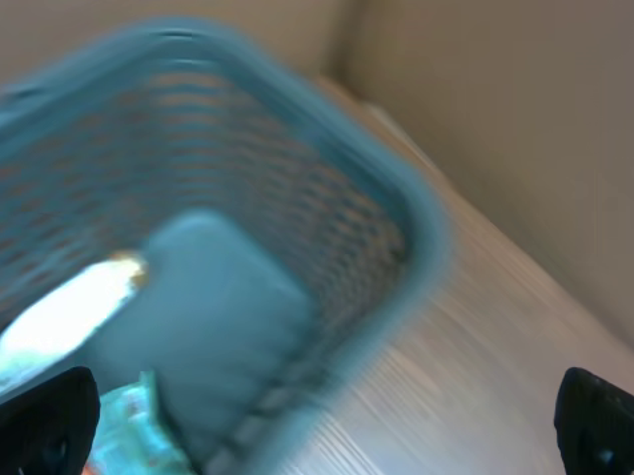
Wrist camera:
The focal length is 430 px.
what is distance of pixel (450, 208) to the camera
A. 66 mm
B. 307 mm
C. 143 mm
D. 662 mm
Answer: D
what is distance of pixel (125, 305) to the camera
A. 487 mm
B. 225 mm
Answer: A
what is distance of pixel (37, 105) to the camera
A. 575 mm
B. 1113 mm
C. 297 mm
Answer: C
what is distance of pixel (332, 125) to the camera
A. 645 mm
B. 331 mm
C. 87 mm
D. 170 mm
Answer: B
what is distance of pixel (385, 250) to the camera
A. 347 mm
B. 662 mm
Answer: A
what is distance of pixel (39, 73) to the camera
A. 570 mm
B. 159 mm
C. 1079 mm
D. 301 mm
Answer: D
